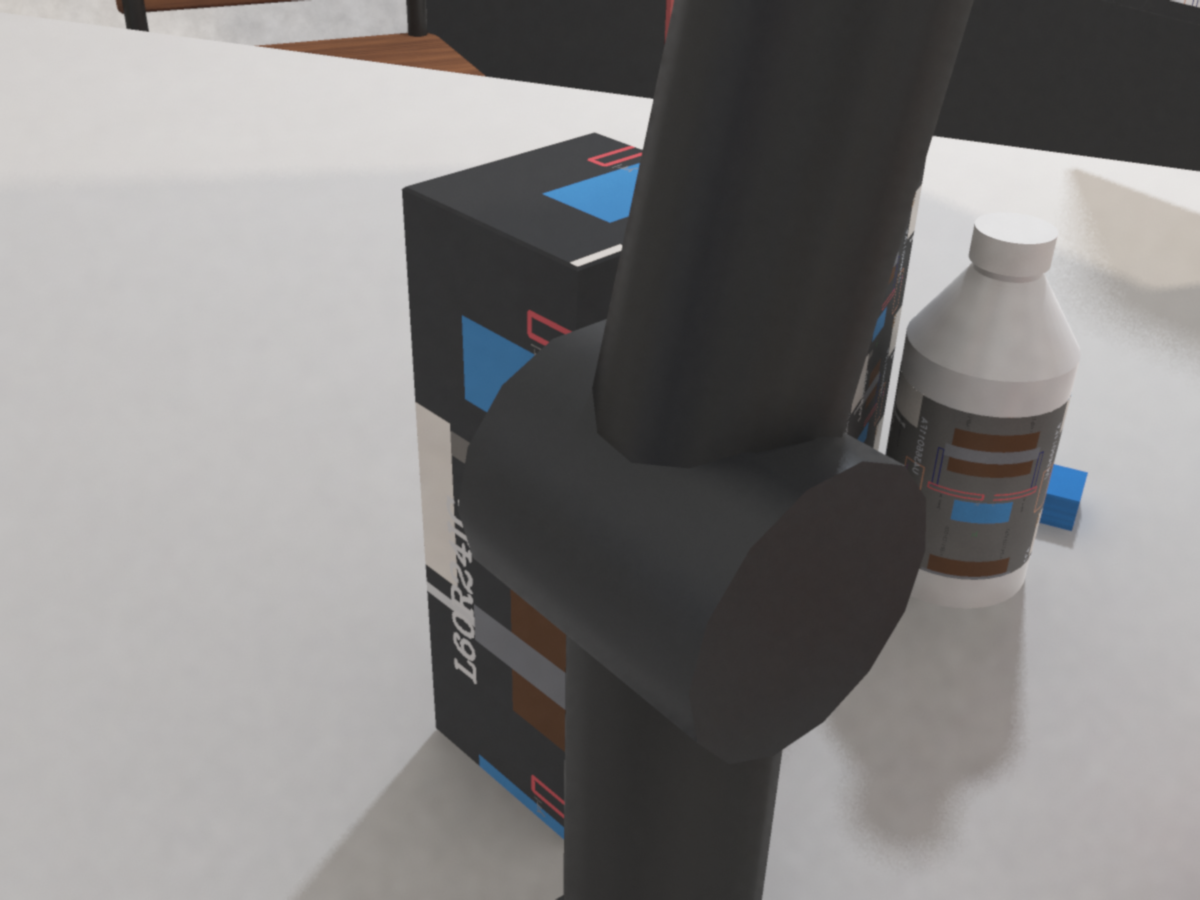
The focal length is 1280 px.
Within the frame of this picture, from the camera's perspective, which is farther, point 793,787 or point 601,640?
point 793,787

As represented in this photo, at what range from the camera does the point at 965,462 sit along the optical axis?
493 mm

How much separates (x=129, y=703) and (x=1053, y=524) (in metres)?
0.40

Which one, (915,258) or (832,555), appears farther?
(915,258)

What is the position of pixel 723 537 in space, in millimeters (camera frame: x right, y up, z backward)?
(21, -15, -214)

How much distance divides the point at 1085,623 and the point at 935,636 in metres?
0.06

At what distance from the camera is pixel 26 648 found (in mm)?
496

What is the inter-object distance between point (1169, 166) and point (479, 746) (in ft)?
6.20

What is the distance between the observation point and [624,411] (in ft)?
0.76

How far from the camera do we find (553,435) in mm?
243

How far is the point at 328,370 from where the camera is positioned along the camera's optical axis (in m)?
0.69

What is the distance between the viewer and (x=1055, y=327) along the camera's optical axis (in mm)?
478

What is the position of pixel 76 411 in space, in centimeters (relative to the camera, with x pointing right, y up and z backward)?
(-26.4, 1.9, -64.6)

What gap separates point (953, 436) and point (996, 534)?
49 millimetres

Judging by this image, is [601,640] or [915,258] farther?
[915,258]

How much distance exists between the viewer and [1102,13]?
6.301 ft

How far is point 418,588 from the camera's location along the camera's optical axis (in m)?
0.53
